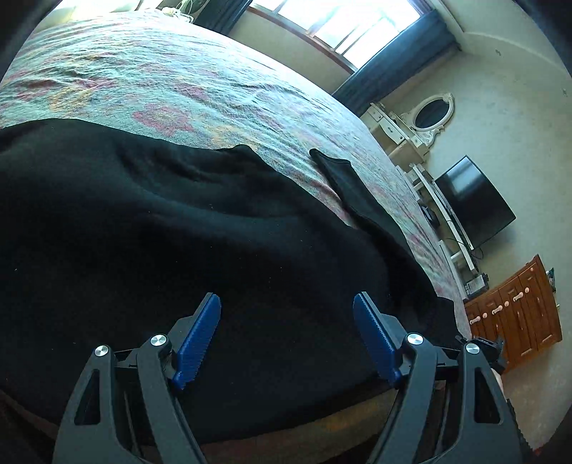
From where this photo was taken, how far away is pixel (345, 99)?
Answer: It's 262.9 centimeters away.
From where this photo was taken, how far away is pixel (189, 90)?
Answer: It's 26.4 centimeters away.
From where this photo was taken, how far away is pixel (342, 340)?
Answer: It's 17.9 centimeters away.
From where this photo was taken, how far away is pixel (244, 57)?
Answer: It's 66.4 centimeters away.
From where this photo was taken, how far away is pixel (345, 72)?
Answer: It's 241.9 centimeters away.
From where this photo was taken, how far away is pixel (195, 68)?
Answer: It's 33.5 centimeters away.
